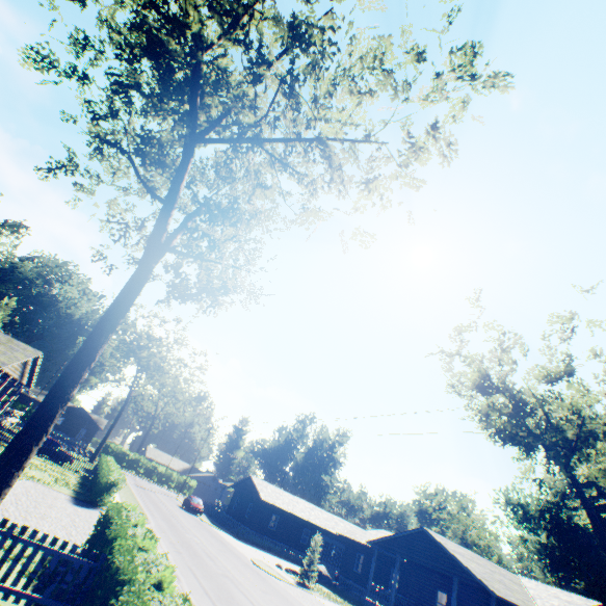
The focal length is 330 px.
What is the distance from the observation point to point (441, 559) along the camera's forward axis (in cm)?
2347

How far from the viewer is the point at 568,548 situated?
3520 cm

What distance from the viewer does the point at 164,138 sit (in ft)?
49.7

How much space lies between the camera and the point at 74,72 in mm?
12701

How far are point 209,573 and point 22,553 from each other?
12716mm

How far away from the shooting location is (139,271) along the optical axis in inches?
419

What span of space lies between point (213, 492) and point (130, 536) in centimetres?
8068

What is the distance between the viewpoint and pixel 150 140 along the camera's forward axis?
584 inches

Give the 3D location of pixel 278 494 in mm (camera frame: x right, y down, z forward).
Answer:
(-3592, 26219, 46109)

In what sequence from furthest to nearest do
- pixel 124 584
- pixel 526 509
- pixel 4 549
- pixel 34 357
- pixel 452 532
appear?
pixel 452 532 → pixel 526 509 → pixel 34 357 → pixel 4 549 → pixel 124 584

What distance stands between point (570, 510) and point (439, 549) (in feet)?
79.7

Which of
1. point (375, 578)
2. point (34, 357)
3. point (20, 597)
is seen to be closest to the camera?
point (20, 597)

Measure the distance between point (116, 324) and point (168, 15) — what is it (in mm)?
9551

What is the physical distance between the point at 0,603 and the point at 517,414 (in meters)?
23.2

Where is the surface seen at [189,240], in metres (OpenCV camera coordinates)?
(-5.38, -2.95, 15.40)

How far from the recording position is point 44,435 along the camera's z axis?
327 inches

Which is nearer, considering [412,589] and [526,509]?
[412,589]

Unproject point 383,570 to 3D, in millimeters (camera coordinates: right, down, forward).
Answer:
(7428, 25146, 32166)

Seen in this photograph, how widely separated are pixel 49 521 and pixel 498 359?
2421cm

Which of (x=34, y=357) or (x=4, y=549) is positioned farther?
(x=34, y=357)

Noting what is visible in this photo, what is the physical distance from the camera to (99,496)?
20.0 meters

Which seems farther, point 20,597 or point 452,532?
point 452,532

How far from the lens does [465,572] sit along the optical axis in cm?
2188
